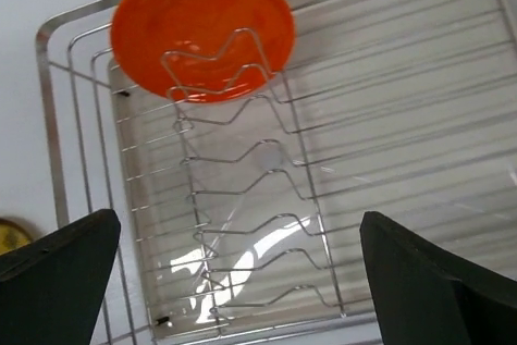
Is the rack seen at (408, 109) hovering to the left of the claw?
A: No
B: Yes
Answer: A
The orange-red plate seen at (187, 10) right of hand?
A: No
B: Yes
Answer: A
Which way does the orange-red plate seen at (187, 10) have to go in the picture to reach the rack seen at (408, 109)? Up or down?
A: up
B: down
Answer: B
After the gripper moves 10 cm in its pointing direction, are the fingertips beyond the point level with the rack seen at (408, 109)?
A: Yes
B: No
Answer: B
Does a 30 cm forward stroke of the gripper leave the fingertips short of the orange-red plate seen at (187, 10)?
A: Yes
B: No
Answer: B
